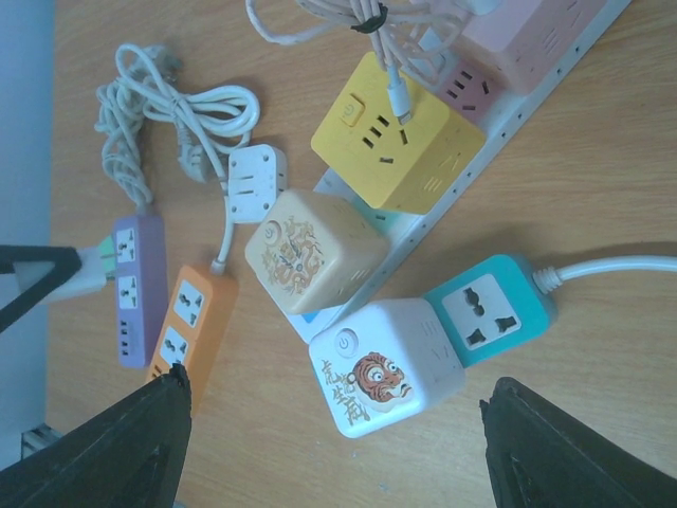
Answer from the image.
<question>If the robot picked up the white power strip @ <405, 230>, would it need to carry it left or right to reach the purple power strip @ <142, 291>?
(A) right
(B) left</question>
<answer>(B)</answer>
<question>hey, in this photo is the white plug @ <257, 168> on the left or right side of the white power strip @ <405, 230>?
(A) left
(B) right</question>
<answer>(A)</answer>
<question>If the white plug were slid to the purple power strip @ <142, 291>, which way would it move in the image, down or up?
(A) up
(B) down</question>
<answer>(B)</answer>
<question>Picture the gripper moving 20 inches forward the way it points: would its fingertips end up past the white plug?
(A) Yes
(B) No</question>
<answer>(A)</answer>
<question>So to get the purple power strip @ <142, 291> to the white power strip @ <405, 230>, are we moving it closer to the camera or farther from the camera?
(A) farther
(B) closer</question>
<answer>(B)</answer>
